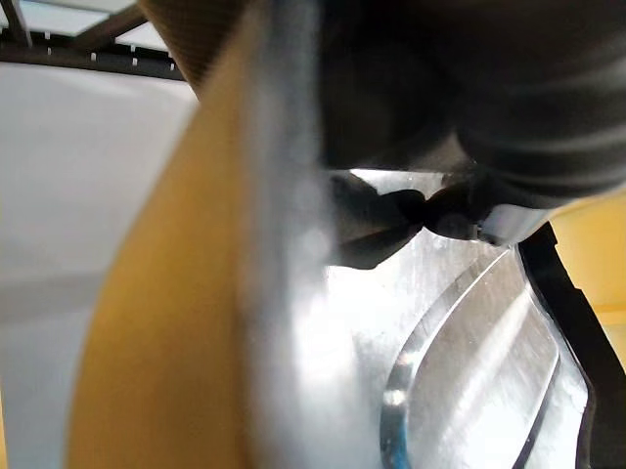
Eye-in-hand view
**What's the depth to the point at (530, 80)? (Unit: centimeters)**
Roughly 4.1 centimeters from the viewpoint.

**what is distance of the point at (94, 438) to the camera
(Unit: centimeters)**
It's roughly 5.9 centimeters from the lens.

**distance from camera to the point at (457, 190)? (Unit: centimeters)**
Maybe 8.9 centimeters.

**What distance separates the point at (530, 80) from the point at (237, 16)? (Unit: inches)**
Looks like 2.4 inches.

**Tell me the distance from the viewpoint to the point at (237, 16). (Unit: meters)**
Roughly 0.067 meters.

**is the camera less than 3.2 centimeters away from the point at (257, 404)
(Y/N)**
N

